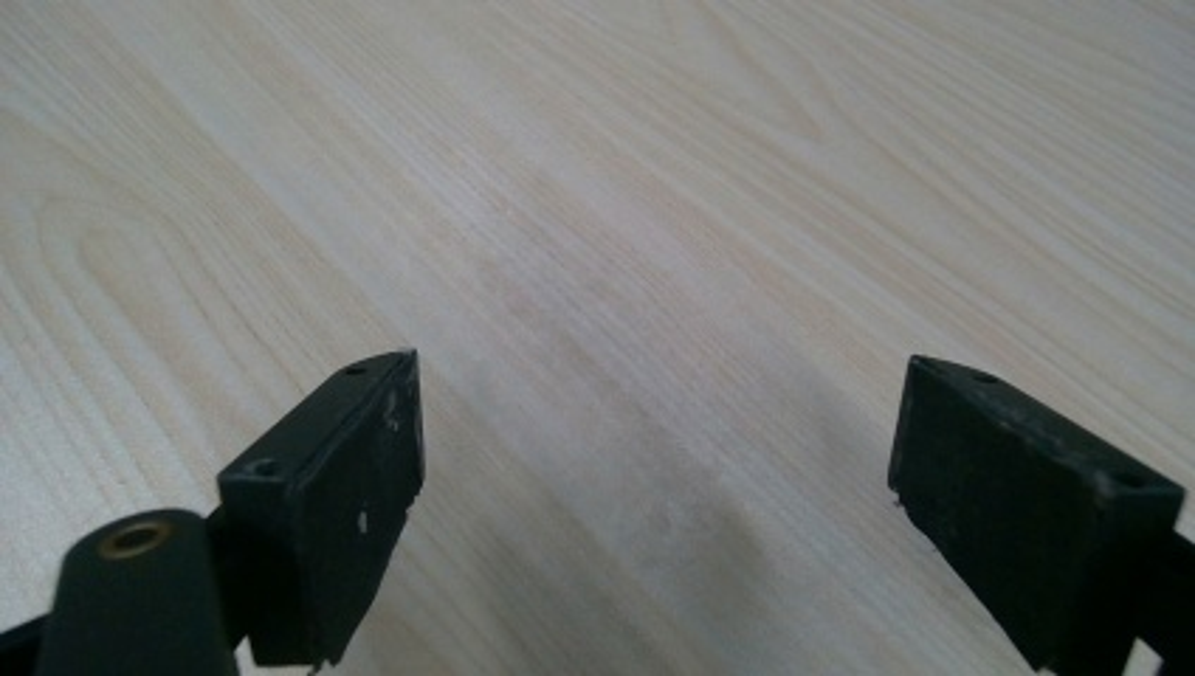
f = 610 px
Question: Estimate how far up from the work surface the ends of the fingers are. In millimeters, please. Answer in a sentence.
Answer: I'd estimate 23mm.

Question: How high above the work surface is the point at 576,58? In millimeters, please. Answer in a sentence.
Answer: It's 0mm up.

